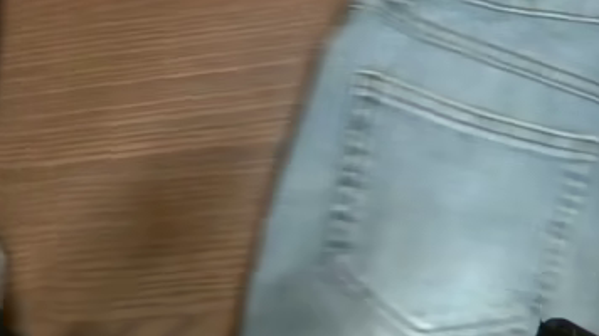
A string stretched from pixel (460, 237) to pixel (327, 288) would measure 7.8 cm.
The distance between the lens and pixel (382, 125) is 30.8 cm.
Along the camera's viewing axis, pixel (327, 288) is 30.3 cm out.
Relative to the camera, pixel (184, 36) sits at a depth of 30.8 cm.
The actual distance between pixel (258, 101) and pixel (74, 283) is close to 14.4 cm.
